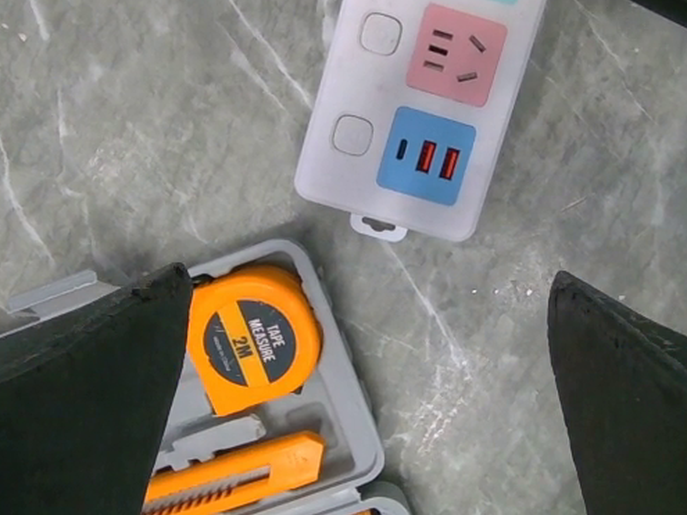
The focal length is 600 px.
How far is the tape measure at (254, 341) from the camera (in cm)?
26.8
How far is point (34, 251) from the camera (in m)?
0.283
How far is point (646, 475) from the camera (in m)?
0.091
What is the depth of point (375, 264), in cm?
28.4
